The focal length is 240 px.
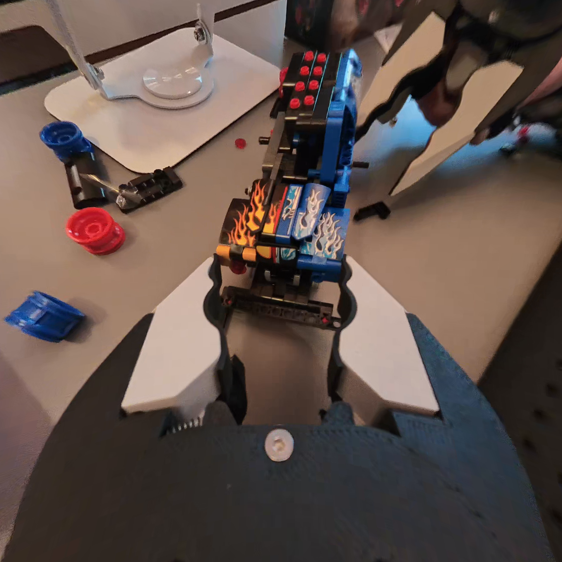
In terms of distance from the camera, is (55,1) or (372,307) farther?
(55,1)

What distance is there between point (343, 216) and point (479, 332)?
15.3 cm

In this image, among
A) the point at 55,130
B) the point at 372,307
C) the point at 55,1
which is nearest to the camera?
the point at 372,307

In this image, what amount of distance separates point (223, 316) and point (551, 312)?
250 mm

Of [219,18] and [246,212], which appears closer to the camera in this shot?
[246,212]

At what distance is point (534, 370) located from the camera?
160 mm

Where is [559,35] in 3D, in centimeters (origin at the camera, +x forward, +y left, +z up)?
(14.6, -17.2, 15.2)

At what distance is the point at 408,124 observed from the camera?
27.9cm

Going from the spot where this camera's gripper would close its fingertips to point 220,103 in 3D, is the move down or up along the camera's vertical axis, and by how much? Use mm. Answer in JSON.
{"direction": "up", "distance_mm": 181}

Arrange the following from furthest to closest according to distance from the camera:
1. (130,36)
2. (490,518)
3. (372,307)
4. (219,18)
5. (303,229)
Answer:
(219,18) > (130,36) > (303,229) > (372,307) > (490,518)

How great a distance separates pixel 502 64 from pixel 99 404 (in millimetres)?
281

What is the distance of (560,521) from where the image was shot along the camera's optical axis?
0.127m

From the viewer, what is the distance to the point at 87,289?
0.175 meters

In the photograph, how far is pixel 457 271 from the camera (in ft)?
0.680

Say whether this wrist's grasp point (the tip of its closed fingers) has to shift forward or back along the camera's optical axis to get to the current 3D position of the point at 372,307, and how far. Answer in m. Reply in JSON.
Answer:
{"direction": "back", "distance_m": 0.060}

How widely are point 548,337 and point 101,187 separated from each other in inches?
14.41

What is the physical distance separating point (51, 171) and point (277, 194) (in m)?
0.226

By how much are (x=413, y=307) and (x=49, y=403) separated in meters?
0.260

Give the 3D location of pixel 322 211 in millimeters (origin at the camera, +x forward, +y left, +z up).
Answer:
(128, -22, 38)

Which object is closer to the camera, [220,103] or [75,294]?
[75,294]

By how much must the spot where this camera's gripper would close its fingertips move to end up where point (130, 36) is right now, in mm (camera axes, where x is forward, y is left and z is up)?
(151, 194, 299)

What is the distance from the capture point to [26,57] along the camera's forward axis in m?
0.271

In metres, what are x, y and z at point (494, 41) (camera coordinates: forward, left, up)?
(0.161, -0.146, 0.164)

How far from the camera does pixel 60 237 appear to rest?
18.9 cm

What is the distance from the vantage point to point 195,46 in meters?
0.297

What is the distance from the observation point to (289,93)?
138 millimetres

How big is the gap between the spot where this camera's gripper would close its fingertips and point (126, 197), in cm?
14.2
